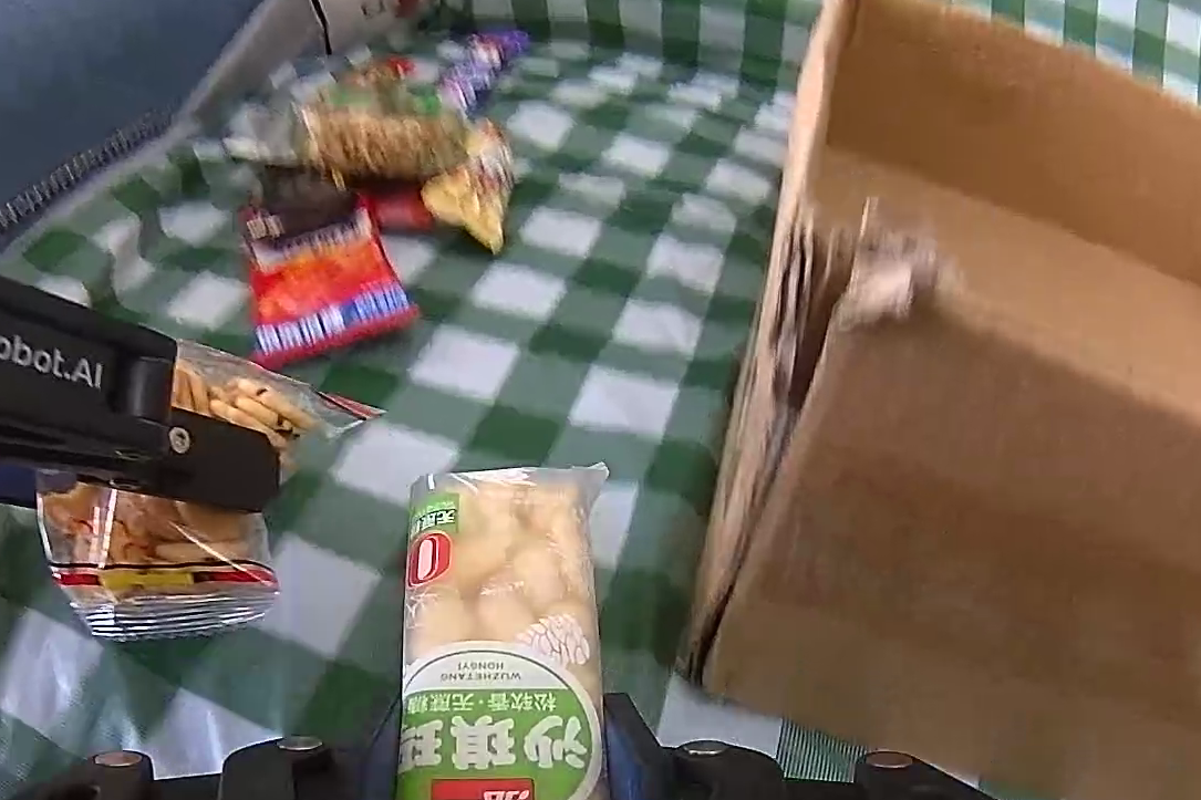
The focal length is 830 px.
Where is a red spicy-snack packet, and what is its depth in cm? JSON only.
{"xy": [331, 289], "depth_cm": 31.2}
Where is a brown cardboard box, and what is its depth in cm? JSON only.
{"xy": [1056, 518], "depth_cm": 12.6}
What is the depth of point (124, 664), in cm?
20.7
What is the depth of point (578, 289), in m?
0.342
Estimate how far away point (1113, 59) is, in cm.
41.9
